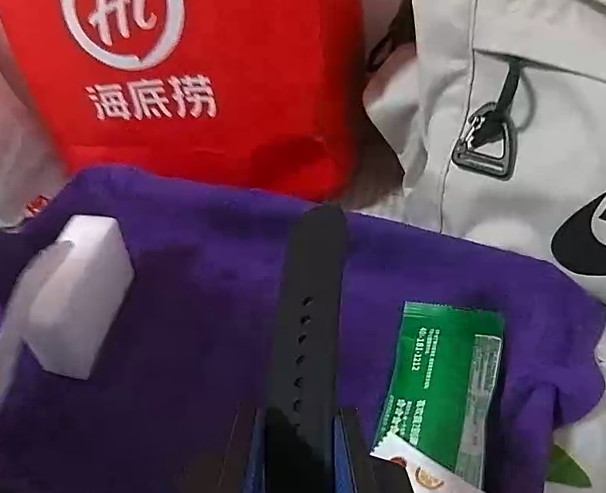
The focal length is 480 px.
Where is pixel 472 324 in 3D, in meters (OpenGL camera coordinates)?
(0.089, -0.039, -0.236)

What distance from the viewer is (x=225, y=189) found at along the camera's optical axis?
295mm

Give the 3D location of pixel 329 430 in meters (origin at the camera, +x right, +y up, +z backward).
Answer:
(0.007, -0.046, -0.114)

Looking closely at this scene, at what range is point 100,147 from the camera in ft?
1.071

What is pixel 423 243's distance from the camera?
0.830 feet

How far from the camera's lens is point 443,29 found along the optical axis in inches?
9.21

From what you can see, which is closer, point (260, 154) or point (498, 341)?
point (498, 341)

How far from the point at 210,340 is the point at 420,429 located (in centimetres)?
12.0

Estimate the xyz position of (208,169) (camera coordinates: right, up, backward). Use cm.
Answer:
(-6.2, 5.1, -31.0)

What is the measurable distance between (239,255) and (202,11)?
14.7 cm

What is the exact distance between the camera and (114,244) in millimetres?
261

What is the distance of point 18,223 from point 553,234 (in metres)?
0.391

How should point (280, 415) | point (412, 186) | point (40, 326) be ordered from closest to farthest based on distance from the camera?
point (280, 415), point (40, 326), point (412, 186)

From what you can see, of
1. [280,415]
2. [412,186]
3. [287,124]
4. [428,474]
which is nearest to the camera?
[280,415]

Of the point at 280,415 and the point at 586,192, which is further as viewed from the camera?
the point at 586,192

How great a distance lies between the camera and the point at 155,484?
19.5cm

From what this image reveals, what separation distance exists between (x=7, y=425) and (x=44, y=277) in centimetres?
10.0

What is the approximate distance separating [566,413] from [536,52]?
173 mm

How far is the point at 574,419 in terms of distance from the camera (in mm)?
177

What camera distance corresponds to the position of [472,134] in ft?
0.775

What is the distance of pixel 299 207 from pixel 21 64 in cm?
23.2

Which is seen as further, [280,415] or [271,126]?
[271,126]

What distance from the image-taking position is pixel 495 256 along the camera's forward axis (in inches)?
9.39
